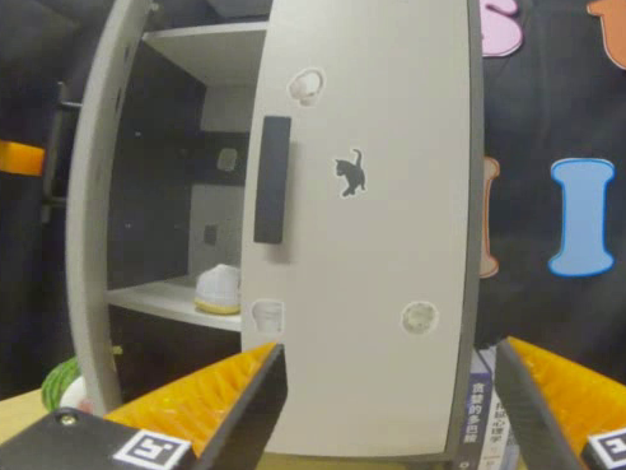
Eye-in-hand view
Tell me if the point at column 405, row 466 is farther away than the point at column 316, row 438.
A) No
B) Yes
B) Yes
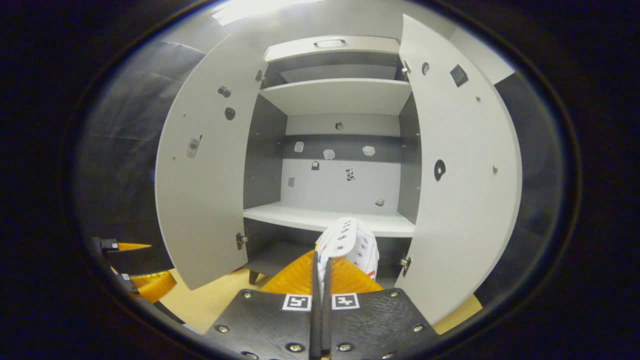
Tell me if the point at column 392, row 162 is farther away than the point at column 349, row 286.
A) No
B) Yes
B) Yes
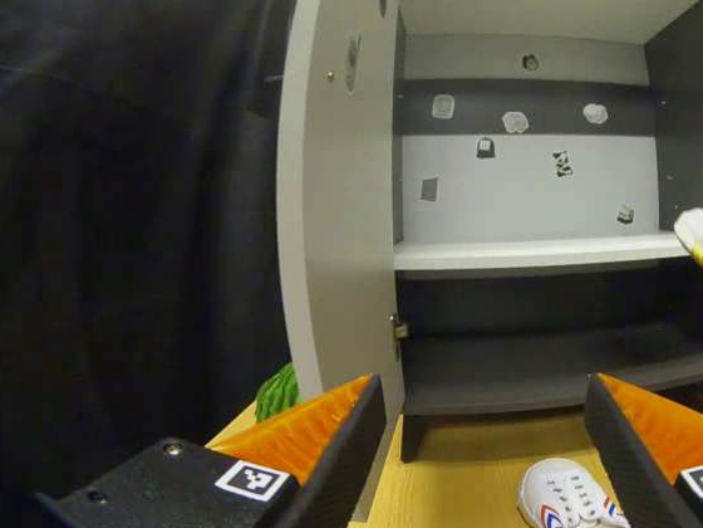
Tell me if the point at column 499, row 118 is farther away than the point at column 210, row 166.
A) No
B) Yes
A) No
